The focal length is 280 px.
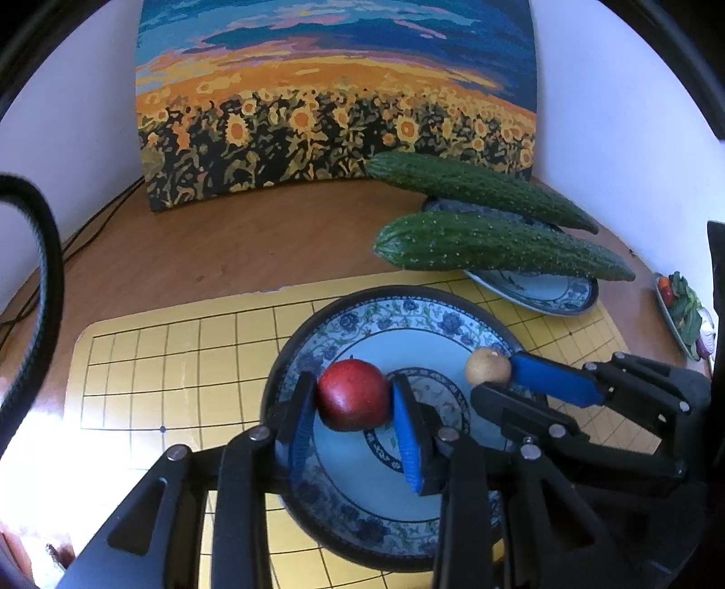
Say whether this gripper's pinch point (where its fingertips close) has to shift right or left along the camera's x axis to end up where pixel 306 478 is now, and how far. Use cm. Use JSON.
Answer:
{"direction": "left", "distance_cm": 1.8}

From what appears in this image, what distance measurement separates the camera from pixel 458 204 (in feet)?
0.81

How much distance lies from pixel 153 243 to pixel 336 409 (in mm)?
218

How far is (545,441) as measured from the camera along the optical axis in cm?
7.1

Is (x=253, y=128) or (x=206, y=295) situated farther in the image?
(x=253, y=128)

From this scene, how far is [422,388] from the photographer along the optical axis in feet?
0.45

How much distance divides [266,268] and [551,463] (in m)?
0.19

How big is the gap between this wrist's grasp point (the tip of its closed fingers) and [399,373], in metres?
0.03

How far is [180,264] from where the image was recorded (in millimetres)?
183

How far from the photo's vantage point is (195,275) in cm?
17.8

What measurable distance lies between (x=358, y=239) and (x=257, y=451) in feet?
0.56

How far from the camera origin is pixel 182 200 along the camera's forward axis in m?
0.22

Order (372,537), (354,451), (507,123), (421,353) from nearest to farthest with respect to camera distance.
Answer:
1. (372,537)
2. (354,451)
3. (421,353)
4. (507,123)

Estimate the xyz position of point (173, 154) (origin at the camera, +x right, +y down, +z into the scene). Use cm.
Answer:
(-17.0, -14.8, 19.4)

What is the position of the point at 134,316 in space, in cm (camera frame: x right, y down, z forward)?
(-15.0, 0.5, 14.9)

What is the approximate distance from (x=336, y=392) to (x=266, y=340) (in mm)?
63

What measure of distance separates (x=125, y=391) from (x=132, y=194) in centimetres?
26.7

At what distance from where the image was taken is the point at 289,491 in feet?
0.22

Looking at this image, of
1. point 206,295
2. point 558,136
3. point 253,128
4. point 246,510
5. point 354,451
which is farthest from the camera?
point 558,136

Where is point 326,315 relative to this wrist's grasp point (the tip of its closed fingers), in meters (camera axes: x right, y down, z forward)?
(-0.012, -0.032, 0.013)

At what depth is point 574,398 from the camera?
0.320 ft

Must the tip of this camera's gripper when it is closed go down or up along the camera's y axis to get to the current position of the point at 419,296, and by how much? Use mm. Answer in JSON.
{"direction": "up", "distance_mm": 42}

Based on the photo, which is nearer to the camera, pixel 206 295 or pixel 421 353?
pixel 421 353

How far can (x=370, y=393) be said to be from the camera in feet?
0.34

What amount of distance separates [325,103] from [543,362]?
0.27 meters

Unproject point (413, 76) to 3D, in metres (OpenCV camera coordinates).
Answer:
(0.067, -0.244, 0.209)
